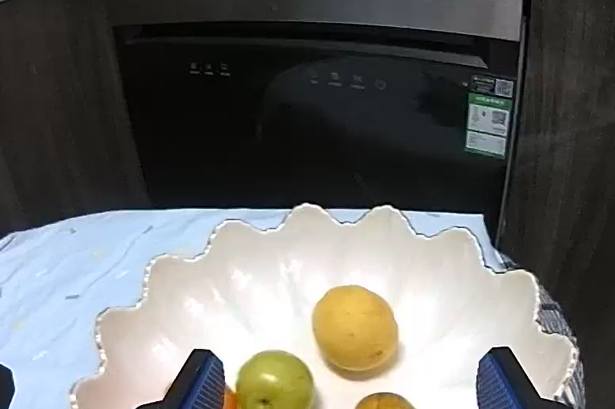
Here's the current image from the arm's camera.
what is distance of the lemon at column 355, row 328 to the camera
29.1 centimeters
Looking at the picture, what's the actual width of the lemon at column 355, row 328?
5.2 centimeters
